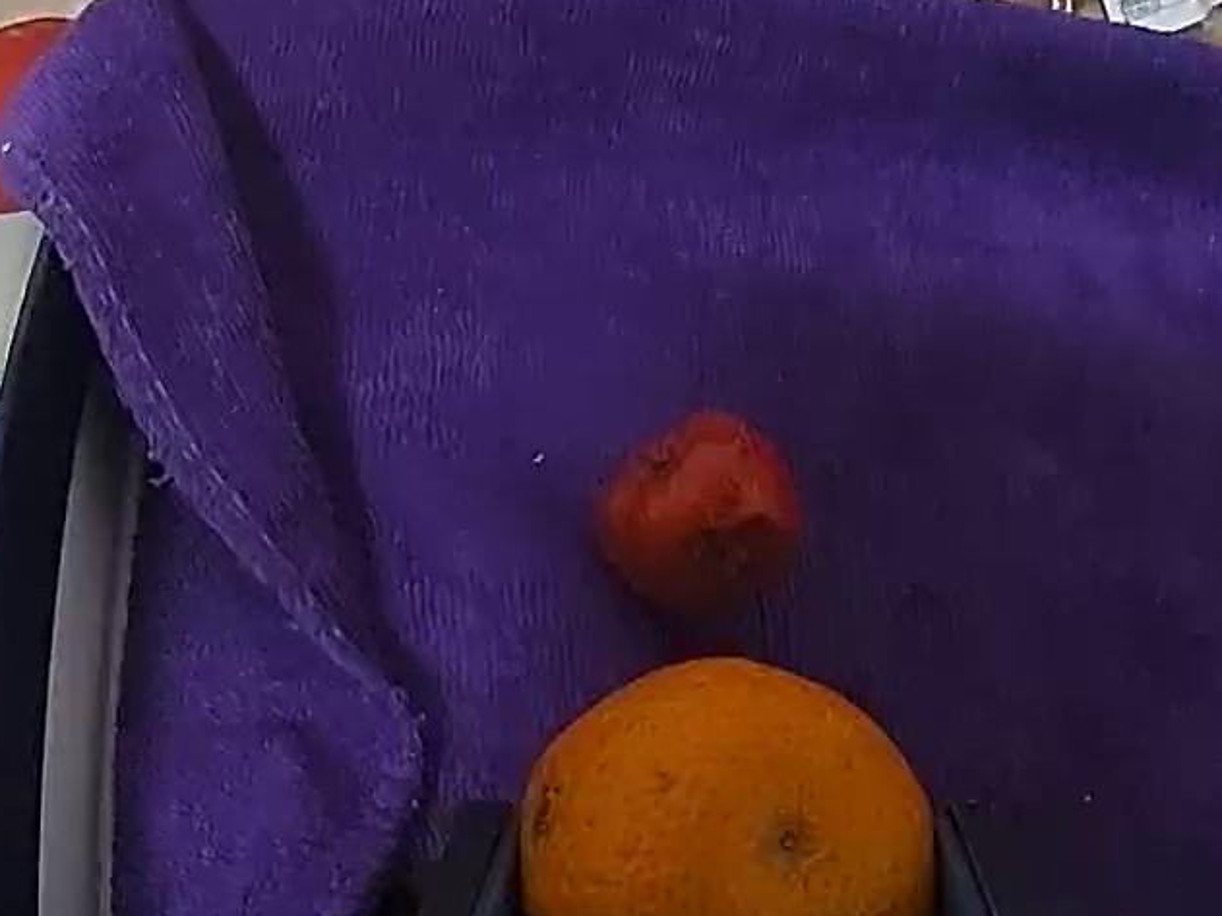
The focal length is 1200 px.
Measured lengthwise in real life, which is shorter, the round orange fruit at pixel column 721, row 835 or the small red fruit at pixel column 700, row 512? small red fruit
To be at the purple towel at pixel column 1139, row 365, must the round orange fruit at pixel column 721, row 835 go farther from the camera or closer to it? farther
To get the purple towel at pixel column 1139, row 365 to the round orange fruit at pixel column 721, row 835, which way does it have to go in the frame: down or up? down
